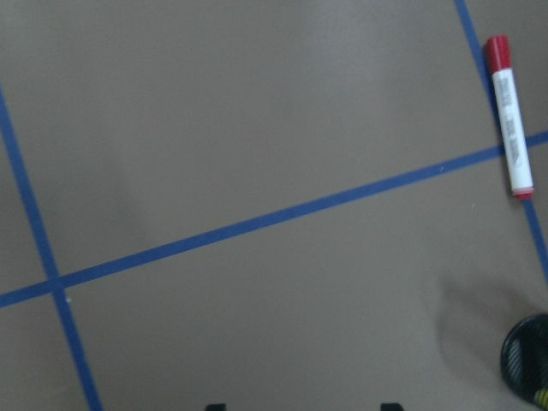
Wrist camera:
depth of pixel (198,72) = 330 millimeters
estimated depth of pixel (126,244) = 322 millimeters
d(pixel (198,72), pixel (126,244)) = 153 millimeters
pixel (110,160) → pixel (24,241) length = 92 millimeters
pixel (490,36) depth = 353 millimeters
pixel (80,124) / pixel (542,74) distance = 403 millimeters
